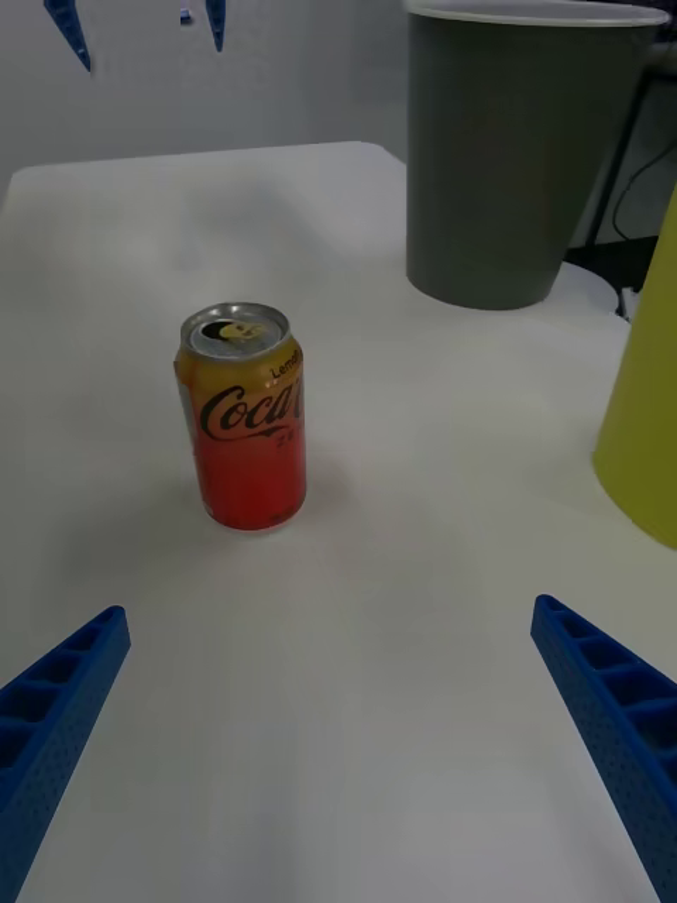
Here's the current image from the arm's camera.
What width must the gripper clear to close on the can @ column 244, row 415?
0.060 m
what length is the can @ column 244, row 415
0.129 m
